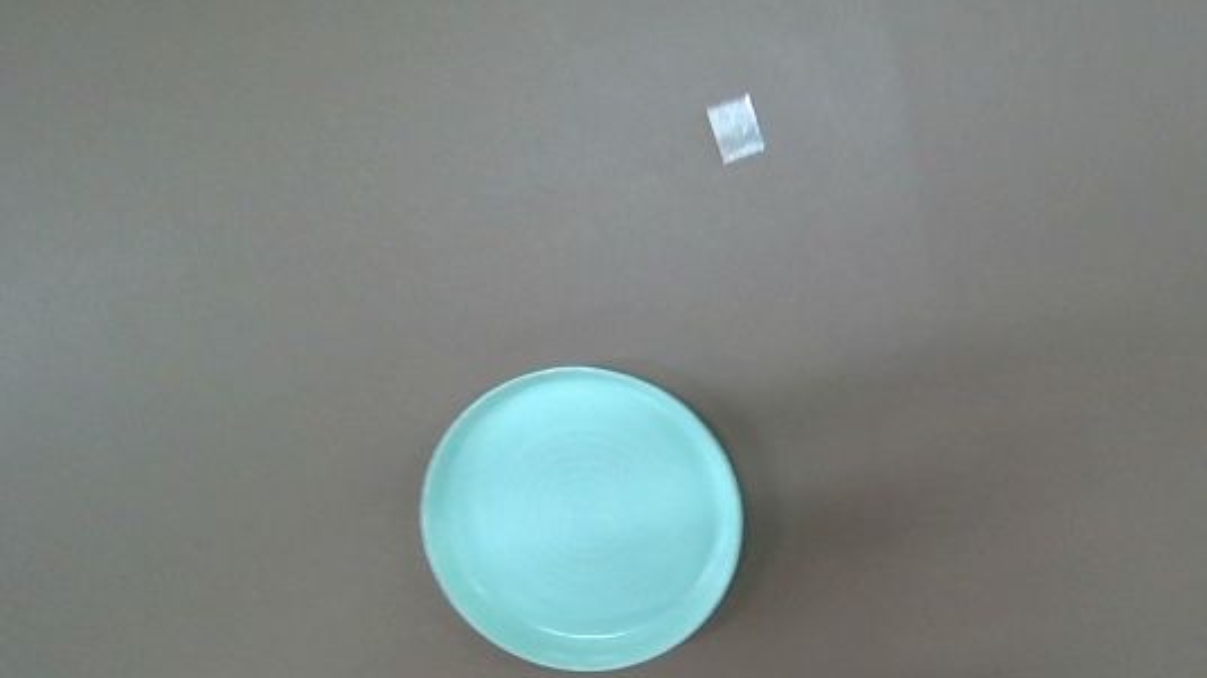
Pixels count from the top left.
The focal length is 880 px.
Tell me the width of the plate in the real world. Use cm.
18.7cm wide.
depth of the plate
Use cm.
Estimated at 51.9cm.
